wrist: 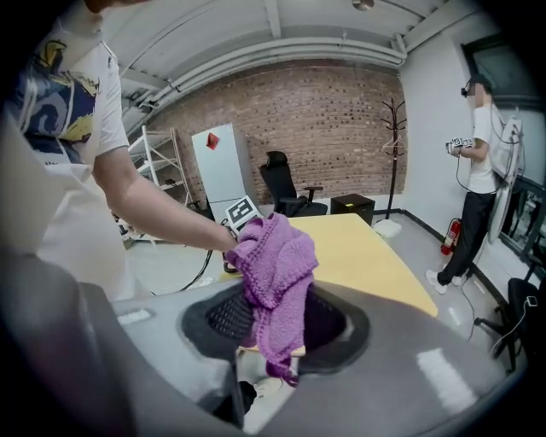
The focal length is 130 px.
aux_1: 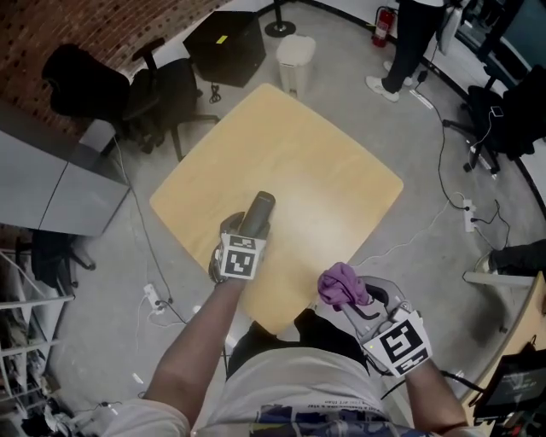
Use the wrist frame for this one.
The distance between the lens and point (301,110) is 1.5 metres.
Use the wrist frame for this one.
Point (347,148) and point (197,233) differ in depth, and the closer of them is point (197,233).
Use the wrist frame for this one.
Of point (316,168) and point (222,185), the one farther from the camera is point (316,168).
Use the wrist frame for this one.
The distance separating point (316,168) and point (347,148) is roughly 0.6 metres.
